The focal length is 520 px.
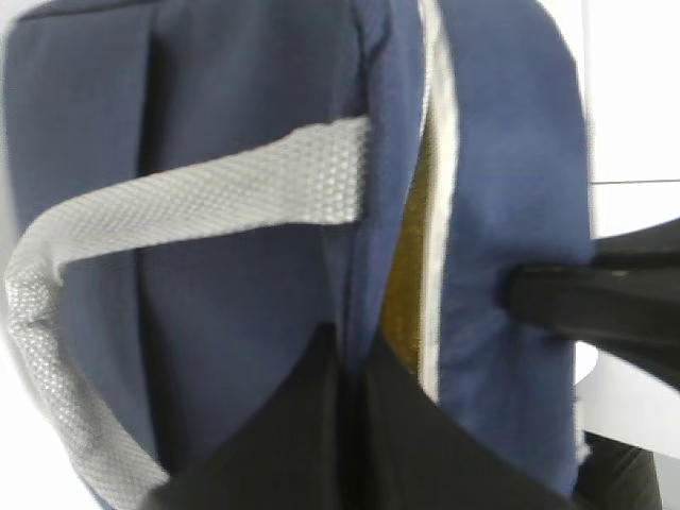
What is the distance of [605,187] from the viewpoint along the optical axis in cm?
75.4

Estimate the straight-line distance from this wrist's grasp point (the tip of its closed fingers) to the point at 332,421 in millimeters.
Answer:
43

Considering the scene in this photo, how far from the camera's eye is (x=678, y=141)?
688 millimetres

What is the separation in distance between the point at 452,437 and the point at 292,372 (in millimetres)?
31

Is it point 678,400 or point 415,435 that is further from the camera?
point 678,400

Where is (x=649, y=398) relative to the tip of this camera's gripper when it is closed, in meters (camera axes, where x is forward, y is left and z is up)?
(0.681, -0.468, -0.214)

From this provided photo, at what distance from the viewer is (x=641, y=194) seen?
721 mm

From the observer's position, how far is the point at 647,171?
71.4 centimetres

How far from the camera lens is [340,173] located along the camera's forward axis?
0.312 feet

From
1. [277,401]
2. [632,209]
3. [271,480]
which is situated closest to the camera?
[271,480]

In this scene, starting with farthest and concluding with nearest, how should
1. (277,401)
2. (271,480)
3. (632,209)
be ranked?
(632,209)
(277,401)
(271,480)

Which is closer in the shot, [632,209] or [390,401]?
[390,401]

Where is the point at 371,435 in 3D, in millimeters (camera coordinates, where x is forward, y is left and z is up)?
(77, -5, -29)

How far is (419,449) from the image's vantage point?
2.74 inches

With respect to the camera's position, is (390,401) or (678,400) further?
(678,400)

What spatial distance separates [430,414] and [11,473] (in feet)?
0.899

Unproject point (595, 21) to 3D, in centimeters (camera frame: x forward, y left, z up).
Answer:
(76.1, -36.9, 31.1)

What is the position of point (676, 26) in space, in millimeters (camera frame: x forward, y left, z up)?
(690, -441, 277)

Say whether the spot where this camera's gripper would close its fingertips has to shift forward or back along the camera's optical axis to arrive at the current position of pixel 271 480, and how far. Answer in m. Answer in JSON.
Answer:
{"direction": "back", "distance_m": 0.061}

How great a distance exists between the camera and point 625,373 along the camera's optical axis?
81.9cm

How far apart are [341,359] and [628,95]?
0.782 metres

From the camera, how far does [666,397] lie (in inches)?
30.83

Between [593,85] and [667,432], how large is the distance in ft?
1.730

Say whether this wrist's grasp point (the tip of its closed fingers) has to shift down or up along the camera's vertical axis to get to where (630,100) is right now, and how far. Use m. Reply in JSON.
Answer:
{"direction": "up", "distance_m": 0.221}

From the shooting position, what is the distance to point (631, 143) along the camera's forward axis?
728 millimetres

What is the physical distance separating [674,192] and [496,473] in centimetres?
76.1

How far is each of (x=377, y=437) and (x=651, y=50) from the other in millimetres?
812
